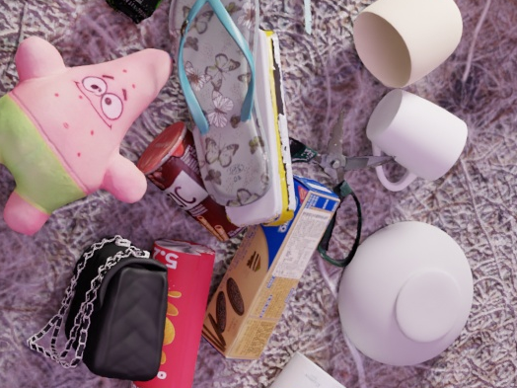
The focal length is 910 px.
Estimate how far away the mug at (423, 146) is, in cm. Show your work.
Opposite edges: (366, 135), (467, 135)
Physical size ≈ 11.7 cm
Size in the image = 467 - 366 = 101 px
Distance = focal length × physical size / size in the image = 910 × 11.7 / 101 = 105.4 cm
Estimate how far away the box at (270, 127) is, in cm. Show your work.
Opposite edges: (274, 33), (240, 227)
Physical size ≈ 20.5 cm
Size in the image = √((274 - 240)² + (227 - 33)²) = 197 px
Distance = focal length × physical size / size in the image = 910 × 20.5 / 197 = 94.7 cm
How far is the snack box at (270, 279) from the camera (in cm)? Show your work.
Opposite edges: (313, 179), (222, 354)
Physical size ≈ 21.5 cm
Size in the image = √((313 - 222)² + (354 - 179)²) = 197 px
Distance = focal length × physical size / size in the image = 910 × 21.5 / 197 = 99.3 cm
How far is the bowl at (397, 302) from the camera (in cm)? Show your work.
Opposite edges: (405, 220), (405, 365)
Physical size ≈ 17.2 cm
Size in the image = 365 - 220 = 145 px
Distance = focal length × physical size / size in the image = 910 × 17.2 / 145 = 107.9 cm
